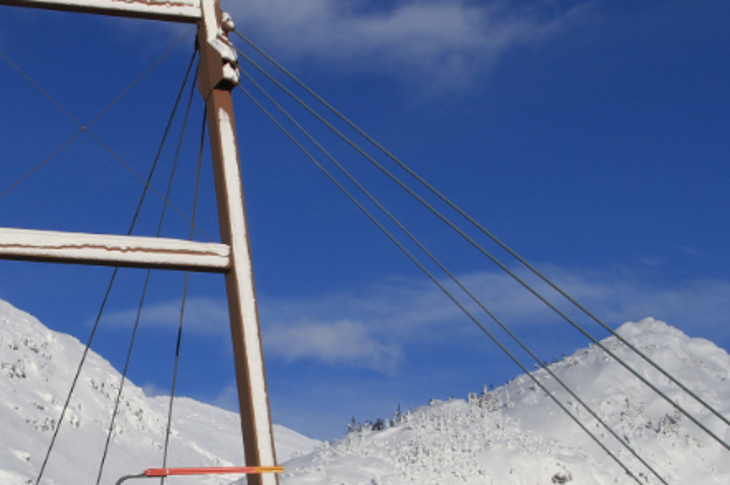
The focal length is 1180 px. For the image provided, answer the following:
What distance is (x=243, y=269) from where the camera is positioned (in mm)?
21044

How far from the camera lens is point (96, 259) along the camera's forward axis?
20.1 meters

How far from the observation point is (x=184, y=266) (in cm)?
2088

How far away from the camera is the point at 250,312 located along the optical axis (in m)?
20.8
